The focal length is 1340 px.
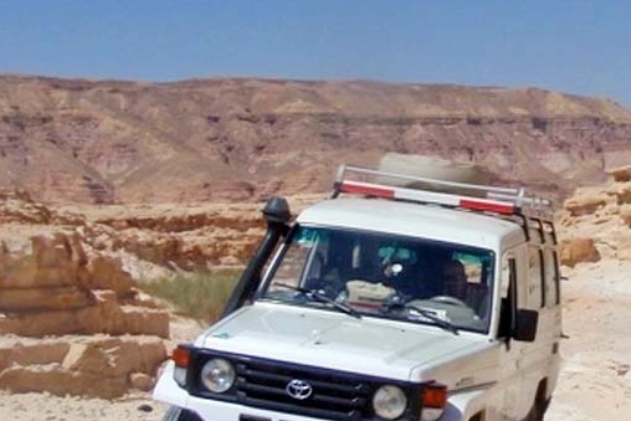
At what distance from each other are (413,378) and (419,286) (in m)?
1.38

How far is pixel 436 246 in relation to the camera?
8.27m

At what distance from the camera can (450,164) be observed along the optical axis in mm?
9751

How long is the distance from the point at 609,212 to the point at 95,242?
1326 centimetres

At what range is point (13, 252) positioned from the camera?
41.3 ft

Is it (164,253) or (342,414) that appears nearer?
(342,414)

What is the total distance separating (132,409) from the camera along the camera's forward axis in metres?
11.9

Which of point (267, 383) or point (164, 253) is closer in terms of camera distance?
point (267, 383)

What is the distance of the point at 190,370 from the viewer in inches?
291

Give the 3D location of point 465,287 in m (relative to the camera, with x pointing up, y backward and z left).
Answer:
(-0.47, -8.21, -0.92)

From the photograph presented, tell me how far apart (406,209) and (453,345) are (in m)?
1.46

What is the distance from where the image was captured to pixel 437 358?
23.5 feet

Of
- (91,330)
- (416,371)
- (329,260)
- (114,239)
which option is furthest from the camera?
(114,239)

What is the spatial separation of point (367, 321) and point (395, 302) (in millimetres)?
306

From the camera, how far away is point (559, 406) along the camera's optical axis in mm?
13945

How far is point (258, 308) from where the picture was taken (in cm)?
818

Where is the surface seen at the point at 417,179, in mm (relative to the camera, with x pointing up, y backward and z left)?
(222, -9609, -734)

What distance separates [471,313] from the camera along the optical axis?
26.5 feet

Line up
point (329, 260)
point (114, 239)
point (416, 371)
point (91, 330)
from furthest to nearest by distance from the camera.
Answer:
point (114, 239)
point (91, 330)
point (329, 260)
point (416, 371)

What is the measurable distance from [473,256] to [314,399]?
1.67 m

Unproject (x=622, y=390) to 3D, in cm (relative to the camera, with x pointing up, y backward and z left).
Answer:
(-199, -1461, -340)

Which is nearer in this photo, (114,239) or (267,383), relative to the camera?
(267,383)

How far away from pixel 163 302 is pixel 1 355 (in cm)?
922
